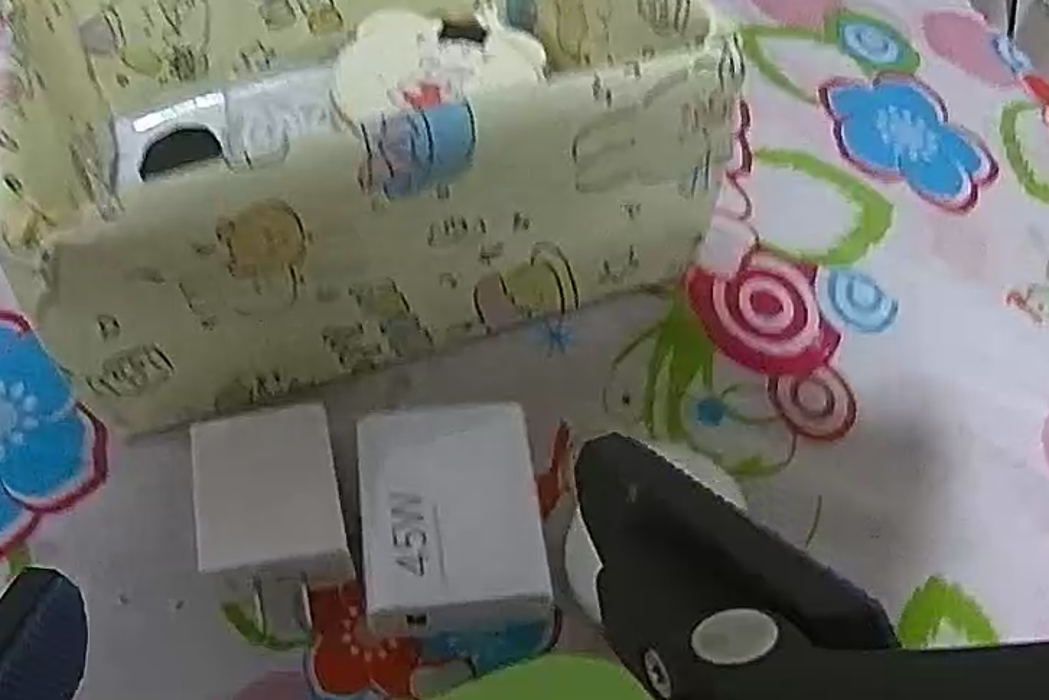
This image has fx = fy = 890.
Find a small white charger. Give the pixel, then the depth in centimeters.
(x=269, y=505), 23 centimeters
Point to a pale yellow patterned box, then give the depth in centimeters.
(x=391, y=267), 23 centimeters
